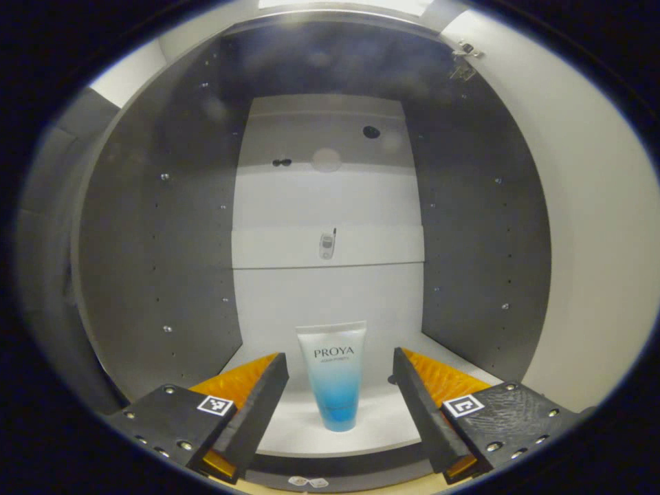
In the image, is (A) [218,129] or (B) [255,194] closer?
(A) [218,129]

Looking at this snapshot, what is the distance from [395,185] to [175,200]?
0.41 m

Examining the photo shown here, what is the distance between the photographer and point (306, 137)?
0.43 metres

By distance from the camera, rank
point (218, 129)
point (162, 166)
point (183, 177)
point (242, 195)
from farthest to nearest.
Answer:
point (242, 195) > point (218, 129) > point (183, 177) > point (162, 166)

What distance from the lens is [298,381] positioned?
26.5 cm

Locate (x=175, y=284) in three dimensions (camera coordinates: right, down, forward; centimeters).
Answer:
(-18.3, 4.8, 20.9)

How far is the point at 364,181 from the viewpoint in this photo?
0.43 meters

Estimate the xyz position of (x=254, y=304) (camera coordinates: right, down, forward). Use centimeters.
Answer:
(-14.6, 12.4, 39.4)

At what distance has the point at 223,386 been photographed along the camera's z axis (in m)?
0.09

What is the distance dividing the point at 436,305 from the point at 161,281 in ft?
1.40

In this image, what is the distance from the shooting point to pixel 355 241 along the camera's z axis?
417 mm

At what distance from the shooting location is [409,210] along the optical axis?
0.43 meters

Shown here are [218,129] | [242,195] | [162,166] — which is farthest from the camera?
[242,195]

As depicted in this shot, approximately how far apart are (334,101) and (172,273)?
55.2 cm

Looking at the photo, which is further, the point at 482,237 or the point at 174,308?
the point at 482,237

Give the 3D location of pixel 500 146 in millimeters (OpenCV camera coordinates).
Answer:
(200, -139, 173)

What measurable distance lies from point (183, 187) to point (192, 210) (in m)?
0.04

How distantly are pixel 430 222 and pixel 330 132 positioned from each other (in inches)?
12.36

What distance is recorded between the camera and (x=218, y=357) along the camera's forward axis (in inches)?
10.97

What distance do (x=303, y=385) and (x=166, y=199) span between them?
0.33m

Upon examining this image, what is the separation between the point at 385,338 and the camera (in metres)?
0.41

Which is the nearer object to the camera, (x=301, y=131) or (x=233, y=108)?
(x=233, y=108)

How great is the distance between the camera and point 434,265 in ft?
1.23
